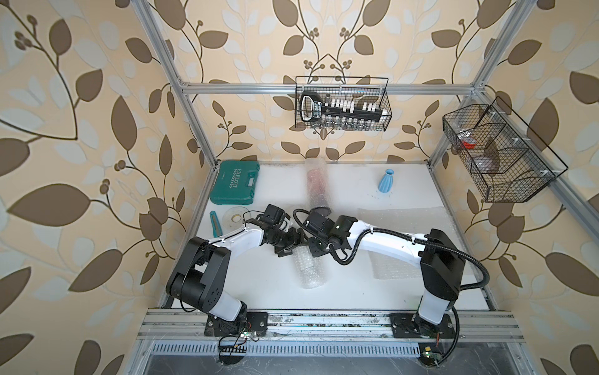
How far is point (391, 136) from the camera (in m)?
1.14
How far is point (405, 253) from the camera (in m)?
0.49
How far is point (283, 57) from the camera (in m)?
0.85
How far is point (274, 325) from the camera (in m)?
0.76
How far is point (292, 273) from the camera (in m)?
0.86
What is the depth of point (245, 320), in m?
0.70
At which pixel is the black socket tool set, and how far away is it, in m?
(338, 113), 0.846 m
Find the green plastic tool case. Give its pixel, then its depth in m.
(235, 182), 1.083 m
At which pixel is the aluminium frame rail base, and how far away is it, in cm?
(294, 342), 72.6 cm
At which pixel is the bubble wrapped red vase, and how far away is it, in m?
(317, 172), 1.059 m
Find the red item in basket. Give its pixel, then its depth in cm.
(464, 144), 82.7 cm
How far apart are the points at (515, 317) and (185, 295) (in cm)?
101.5
